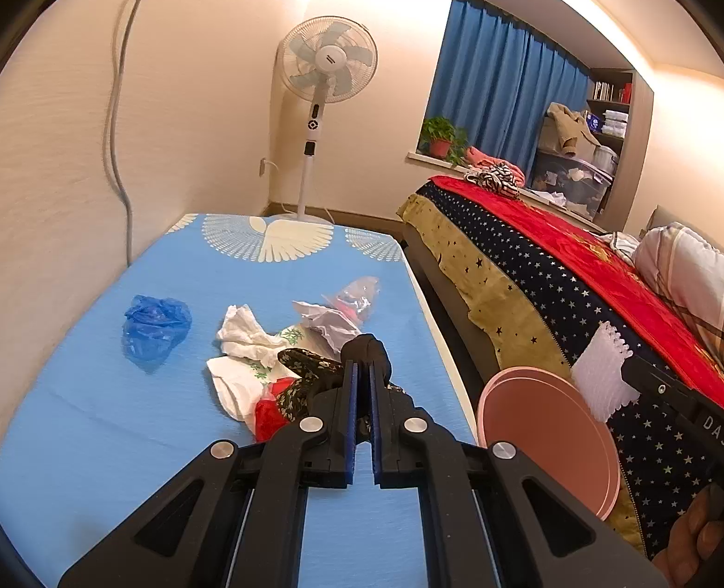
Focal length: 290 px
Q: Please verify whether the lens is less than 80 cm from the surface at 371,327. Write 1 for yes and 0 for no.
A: 1
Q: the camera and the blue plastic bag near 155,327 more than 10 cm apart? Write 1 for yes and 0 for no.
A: 1
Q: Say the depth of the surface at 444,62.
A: 163.5 cm
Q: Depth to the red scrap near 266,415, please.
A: 18.7 cm
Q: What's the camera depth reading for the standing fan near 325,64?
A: 89.3 cm
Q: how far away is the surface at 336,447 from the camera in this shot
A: 7.0 cm
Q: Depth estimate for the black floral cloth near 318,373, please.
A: 13.8 cm
